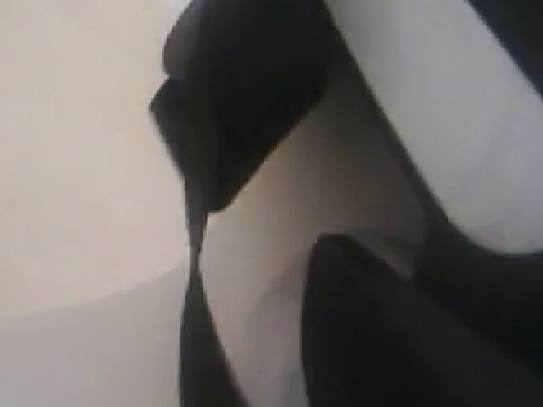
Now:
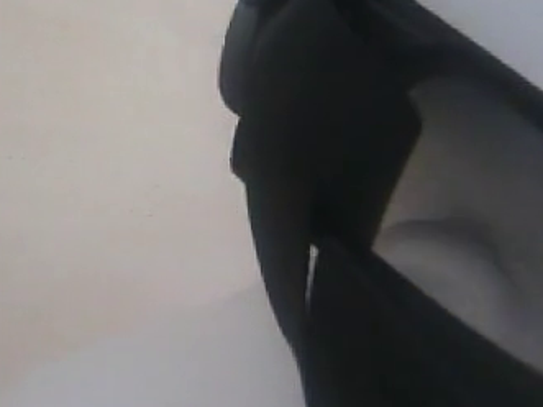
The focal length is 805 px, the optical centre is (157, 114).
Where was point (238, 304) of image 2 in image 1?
[95, 307]
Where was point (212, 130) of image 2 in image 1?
[93, 122]
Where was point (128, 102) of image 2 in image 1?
[11, 77]
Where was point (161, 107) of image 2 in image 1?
[44, 89]
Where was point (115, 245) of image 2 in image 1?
out of view
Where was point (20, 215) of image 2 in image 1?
out of view
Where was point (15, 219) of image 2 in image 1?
out of view
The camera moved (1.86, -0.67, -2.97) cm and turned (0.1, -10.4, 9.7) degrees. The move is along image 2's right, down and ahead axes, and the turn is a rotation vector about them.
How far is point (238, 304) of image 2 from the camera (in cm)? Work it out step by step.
In image 1: (95, 307)
Lens distortion: small
With the camera's turn undone = (95, 307) rotated by (-0.1, 10.4, -9.7) degrees = (275, 305)
Disparity in x = 275 - 238 = 37 px
Pixels from centre = 275 - 157 = 118 px
Depth = (focal length * move right - pixels from centre * move ahead) / disparity = (805 * 1.86 - 118 * (-2.97)) / 37 = (1497.3 - (-350.46)) / 37 = 1847.76 / 37 = 49.9 cm
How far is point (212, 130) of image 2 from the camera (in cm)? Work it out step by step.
In image 1: (93, 122)
Lens distortion: small
With the camera's turn undone = (93, 122) rotated by (-0.1, 10.4, -9.7) degrees = (241, 122)
Disparity in x = 241 - 212 = 29 px
Pixels from centre = 241 - 157 = 84 px
Depth = (focal length * move right - pixels from centre * move ahead) / disparity = (805 * 1.86 - 84 * (-2.97)) / 29 = (1497.3 - (-249.48)) / 29 = 1746.78 / 29 = 60.2 cm
